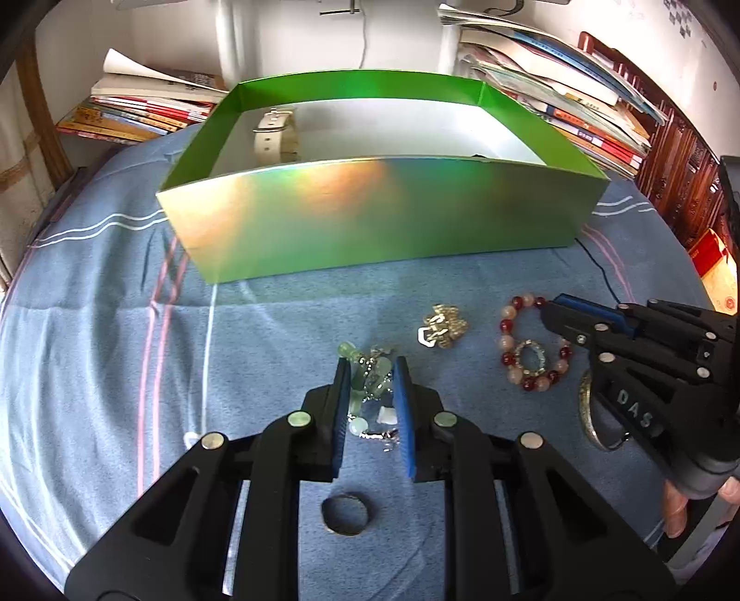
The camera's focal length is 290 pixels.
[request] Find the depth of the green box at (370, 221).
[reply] Roughly 14.1 cm.
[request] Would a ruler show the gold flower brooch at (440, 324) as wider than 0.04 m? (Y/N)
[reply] N
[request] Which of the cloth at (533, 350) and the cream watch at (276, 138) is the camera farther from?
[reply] The more distant is the cream watch.
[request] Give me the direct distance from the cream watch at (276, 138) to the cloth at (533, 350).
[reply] That's roughly 21.4 cm.
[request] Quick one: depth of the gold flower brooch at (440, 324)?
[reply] I'd say 13.9 cm.
